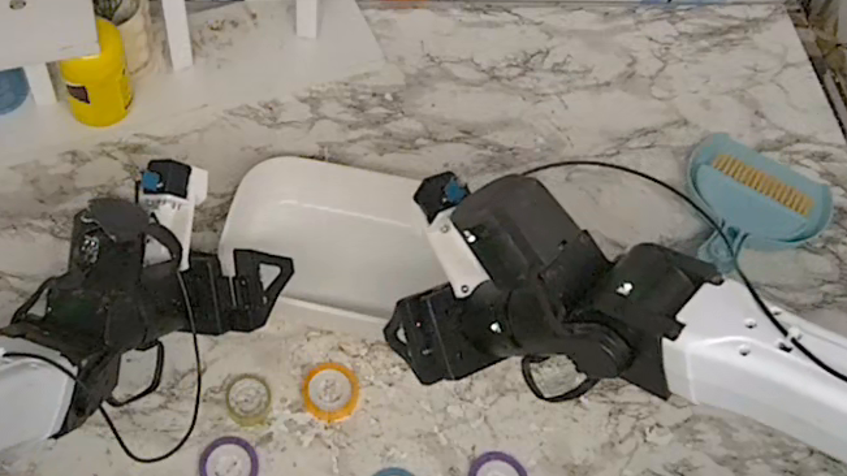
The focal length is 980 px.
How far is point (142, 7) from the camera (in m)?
1.115
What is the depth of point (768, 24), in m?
1.223
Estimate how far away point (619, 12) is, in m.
1.233
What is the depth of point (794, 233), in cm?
100.4
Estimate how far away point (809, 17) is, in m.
1.251
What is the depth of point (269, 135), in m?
1.114
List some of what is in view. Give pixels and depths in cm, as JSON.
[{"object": "pale green tape roll", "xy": [249, 398], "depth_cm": 91.2}, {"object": "white tiered stand", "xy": [34, 18], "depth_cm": 101.2}, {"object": "yellow bottle", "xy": [96, 85], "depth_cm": 103.4}, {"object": "glass jar behind bottle", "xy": [139, 14], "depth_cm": 110.6}, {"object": "blue cup", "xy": [5, 91], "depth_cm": 107.8}]
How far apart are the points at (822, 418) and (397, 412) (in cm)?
46.0
